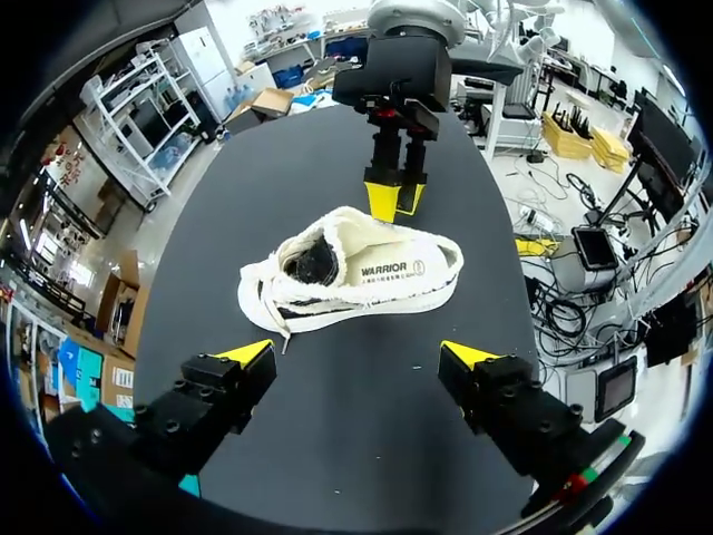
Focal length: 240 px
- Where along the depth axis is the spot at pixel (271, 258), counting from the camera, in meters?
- 0.229 meters
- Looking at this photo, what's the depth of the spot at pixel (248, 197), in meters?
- 0.416 meters
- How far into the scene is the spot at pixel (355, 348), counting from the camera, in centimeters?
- 24.8 centimeters
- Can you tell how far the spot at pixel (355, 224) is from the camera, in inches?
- 8.6 inches
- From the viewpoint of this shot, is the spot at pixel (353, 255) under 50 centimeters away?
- Yes
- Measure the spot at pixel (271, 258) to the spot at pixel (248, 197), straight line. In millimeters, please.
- 257 millimeters
